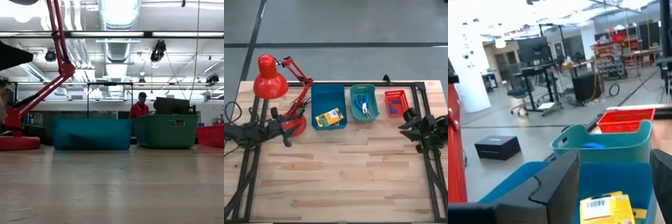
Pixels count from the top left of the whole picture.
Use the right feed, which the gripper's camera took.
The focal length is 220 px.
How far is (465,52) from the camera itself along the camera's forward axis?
191.40 inches

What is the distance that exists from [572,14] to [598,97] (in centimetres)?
183.0

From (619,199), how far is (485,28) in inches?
203.20

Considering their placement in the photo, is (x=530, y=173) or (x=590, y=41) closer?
(x=530, y=173)

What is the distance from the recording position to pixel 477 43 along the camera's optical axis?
496.8 centimetres

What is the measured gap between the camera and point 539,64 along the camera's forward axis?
3890 millimetres

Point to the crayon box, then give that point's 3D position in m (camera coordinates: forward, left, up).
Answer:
[606,216], at (0.290, -0.062, -0.141)

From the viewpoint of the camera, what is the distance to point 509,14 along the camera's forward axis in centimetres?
475.2

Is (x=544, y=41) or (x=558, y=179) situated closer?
(x=558, y=179)

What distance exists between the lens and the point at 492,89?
18.355ft

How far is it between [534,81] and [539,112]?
1.947 ft

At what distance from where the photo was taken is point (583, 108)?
400.6 cm

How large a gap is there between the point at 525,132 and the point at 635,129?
3.259 m

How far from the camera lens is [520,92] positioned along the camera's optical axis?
13.648 feet

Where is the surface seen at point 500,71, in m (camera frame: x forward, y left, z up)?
(5.322, 1.316, 0.906)

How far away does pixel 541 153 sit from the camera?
2732 mm

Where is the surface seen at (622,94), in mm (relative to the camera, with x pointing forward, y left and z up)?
(3976, -1143, 309)

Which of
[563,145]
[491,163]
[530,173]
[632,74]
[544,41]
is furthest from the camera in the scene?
[632,74]
